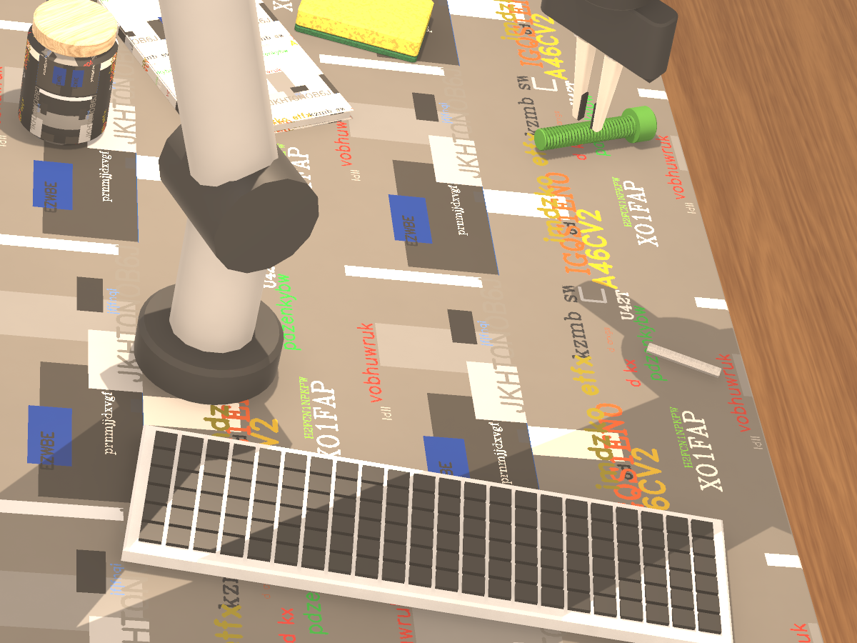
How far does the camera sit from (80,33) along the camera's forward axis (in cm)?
210.1

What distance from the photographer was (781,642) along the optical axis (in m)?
1.881

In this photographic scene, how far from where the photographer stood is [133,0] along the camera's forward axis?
7.615 feet

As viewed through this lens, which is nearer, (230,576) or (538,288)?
(230,576)

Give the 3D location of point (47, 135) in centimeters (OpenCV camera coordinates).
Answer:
(-31.2, -15.2, 214.5)

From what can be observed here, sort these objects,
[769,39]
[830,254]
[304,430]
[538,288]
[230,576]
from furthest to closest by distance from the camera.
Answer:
[769,39]
[830,254]
[538,288]
[304,430]
[230,576]

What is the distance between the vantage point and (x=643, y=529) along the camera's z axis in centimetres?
191.8

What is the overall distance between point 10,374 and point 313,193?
27.1 centimetres

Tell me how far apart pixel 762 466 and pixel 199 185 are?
49.9 cm

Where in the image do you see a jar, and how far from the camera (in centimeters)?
(68, 71), 210.3 centimeters

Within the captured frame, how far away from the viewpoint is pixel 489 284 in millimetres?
2129

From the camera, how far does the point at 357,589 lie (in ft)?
5.977

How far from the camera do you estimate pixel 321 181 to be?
2.190m

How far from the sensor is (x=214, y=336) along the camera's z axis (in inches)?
76.16

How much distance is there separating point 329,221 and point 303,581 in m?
0.423

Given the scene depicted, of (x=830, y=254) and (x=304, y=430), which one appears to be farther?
(x=830, y=254)

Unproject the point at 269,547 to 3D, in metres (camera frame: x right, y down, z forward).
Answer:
(-0.111, 0.157, 1.827)

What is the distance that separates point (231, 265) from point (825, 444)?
4.385 ft
